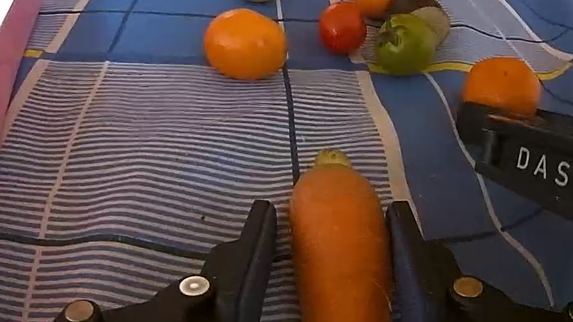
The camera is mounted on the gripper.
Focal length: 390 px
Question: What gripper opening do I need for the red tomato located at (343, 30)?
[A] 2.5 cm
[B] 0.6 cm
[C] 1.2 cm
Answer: A

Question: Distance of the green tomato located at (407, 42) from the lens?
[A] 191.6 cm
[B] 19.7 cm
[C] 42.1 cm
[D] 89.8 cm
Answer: B

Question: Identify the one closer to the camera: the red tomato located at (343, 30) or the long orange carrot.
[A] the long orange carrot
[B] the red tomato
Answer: A

